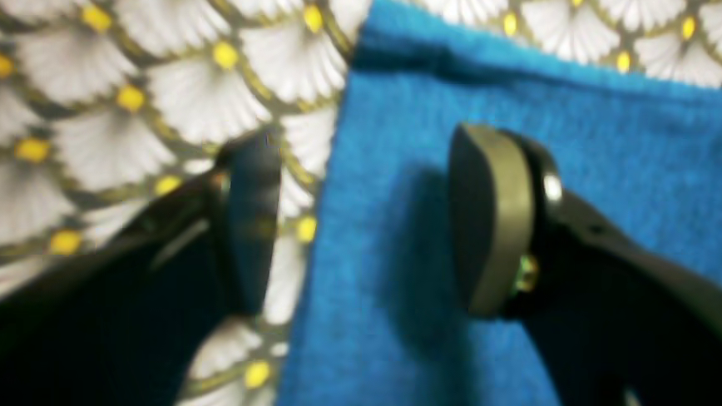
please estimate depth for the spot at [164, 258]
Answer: 7.7cm
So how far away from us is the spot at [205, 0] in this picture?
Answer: 13.3cm
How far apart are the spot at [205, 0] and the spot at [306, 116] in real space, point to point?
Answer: 4.6cm
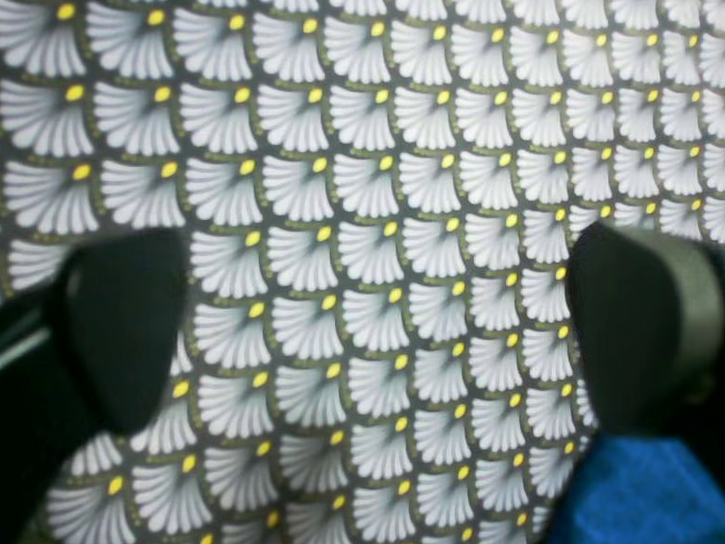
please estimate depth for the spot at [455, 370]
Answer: 22.0cm
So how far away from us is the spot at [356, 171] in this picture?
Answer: 20.9cm
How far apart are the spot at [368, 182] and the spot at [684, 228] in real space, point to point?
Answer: 17.1cm
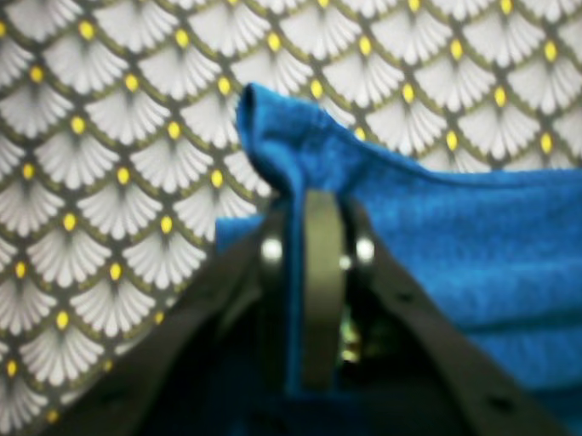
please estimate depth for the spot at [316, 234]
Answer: 9.9cm
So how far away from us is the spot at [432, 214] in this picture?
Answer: 16.8cm
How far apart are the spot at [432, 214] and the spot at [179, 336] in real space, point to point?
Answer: 11.9cm
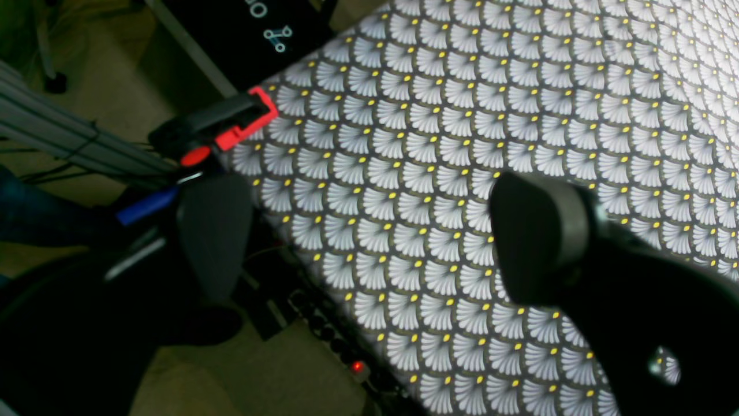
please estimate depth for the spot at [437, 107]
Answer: 27.7cm
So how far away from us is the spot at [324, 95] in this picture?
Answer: 27.1cm
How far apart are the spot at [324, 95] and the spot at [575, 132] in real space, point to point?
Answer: 22.4cm
